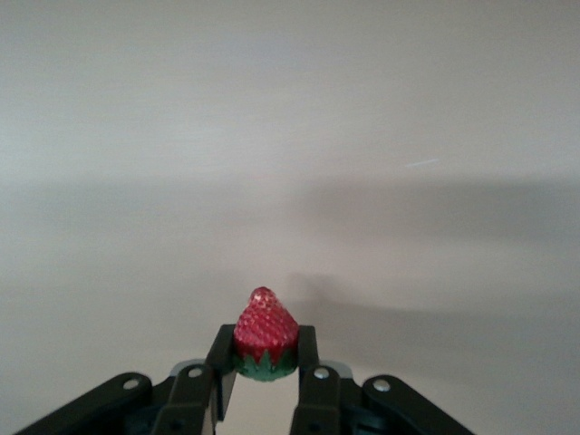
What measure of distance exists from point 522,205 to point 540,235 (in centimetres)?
1.7

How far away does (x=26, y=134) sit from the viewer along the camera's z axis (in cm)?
21.3

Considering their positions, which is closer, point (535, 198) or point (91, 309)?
point (535, 198)

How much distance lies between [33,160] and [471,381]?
11.23 inches

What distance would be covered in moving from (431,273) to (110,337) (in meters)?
0.20

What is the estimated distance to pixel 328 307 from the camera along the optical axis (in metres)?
0.19

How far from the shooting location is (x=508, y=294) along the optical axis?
17.4 cm

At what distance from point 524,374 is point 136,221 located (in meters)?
0.23

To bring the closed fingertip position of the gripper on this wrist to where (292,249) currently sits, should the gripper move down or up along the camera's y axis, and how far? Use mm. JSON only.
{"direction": "up", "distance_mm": 43}

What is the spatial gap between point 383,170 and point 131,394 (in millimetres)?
141

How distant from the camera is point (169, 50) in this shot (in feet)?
0.61

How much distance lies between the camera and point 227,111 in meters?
0.19

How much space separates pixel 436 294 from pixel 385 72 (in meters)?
0.11

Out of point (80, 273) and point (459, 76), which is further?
point (80, 273)

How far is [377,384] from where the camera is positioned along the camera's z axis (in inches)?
4.28

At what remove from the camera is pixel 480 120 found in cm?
16.4

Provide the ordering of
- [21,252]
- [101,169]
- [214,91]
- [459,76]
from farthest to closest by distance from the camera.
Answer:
[21,252] > [101,169] > [214,91] > [459,76]

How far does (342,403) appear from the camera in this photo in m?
0.11

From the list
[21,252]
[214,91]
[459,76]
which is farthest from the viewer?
[21,252]

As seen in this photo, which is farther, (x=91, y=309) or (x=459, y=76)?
(x=91, y=309)

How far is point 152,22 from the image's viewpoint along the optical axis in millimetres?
186

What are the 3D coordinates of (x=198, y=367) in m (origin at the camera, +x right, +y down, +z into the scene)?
(-0.032, 0.051, 0.120)

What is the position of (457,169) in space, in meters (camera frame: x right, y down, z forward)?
(0.080, -0.024, 0.170)

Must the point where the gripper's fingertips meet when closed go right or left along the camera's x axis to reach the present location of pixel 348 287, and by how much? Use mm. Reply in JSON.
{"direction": "right", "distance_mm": 41}

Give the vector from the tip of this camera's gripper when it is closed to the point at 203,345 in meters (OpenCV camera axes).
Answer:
(-0.043, 0.017, 0.048)

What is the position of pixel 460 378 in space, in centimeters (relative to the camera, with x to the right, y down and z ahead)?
(9.0, 8.5, 18.5)

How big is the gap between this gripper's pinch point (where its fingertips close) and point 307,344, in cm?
3.1
